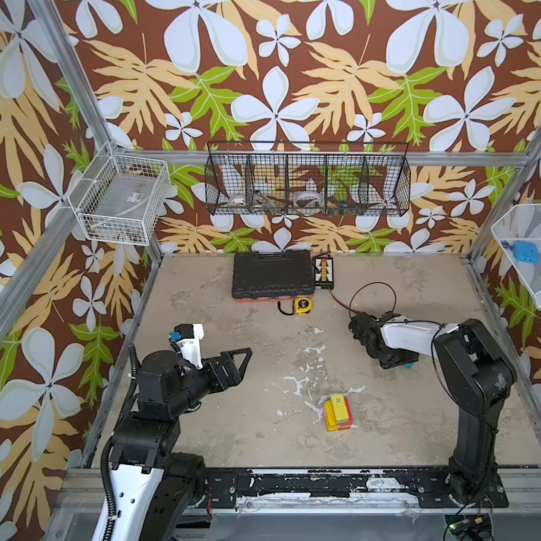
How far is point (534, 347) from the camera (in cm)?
95.1
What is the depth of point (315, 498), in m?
0.750
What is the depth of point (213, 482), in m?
0.770
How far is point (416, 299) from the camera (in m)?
1.104
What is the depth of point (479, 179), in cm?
102.4
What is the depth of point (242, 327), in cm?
103.6
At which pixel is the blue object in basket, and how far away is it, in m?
(524, 251), 0.870 m
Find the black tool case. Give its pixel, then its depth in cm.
(273, 274), 113.3 cm
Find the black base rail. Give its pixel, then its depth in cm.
(254, 488), 76.1 cm
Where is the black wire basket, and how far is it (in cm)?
(355, 178), 98.2 cm
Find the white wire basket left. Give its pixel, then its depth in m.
(124, 196), 0.879 m
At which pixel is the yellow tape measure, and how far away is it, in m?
(303, 304), 1.057 m
